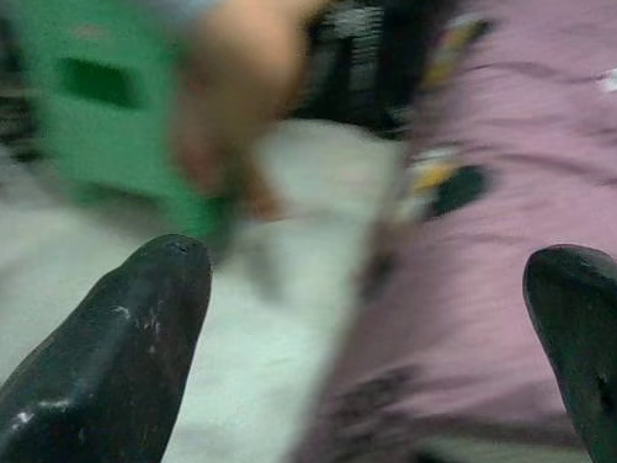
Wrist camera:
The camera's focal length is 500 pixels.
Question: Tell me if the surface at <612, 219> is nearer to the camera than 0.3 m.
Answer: nope

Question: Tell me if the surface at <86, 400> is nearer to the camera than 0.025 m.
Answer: nope

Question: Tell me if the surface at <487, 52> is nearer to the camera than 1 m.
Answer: yep

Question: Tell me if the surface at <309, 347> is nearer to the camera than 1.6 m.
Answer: yep

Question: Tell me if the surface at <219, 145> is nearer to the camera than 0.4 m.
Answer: nope

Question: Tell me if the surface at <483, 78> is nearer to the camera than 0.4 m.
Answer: nope

